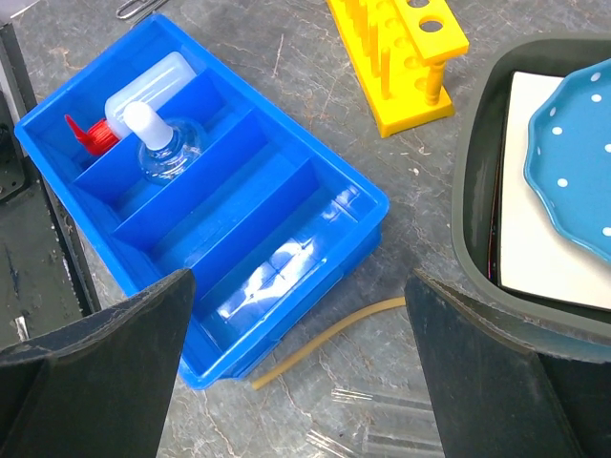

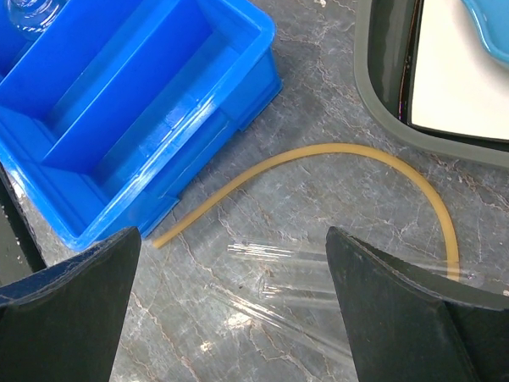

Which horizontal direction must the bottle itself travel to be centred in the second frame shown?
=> right
